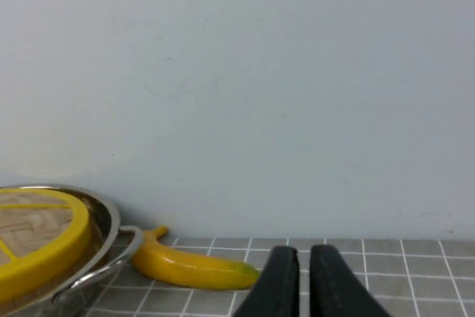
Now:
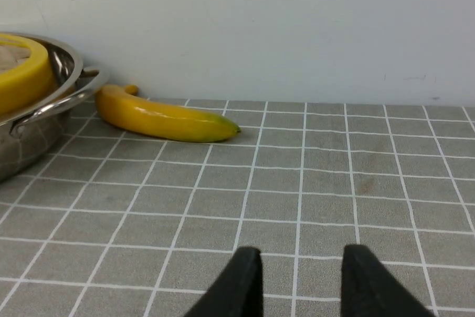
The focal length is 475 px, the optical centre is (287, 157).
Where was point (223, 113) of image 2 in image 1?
[246, 255]
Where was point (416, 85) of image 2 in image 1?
[429, 221]
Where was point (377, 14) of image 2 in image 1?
[387, 161]
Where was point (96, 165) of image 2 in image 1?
out of view
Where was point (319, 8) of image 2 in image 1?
[333, 157]
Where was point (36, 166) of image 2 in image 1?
out of view
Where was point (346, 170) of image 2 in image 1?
out of view
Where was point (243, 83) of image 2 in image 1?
[264, 222]
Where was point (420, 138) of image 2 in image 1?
[438, 279]
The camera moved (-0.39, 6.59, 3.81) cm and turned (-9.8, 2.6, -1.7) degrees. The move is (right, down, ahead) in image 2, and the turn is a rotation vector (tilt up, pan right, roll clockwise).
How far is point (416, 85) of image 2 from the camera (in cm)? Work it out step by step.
Match in image 1: (429, 221)
Lens distortion: small
Without the rotation = (429, 221) rotated by (9.8, -2.6, 1.7) degrees = (404, 143)
Shift in y = 143 - 85 = 58 px
Pixels from centre = 143 - 157 = -14 px
Depth = (focal length · move down - pixels from centre · move ahead) / shift = (475 · 6.59 - (-14) · 3.81) / 58 = (3130.25 - (-53.34)) / 58 = 3183.59 / 58 = 54.9 cm
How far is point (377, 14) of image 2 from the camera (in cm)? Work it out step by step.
Match in image 1: (387, 161)
Lens distortion: small
Without the rotation = (387, 161) rotated by (9.8, -2.6, 1.7) degrees = (367, 82)
Shift in y = 82 - 14 = 68 px
Pixels from centre = 82 - 157 = -75 px
Depth = (focal length · move down - pixels from centre · move ahead) / shift = (475 · 6.59 - (-75) · 3.81) / 68 = (3130.25 - (-285.75)) / 68 = 3416 / 68 = 50.2 cm
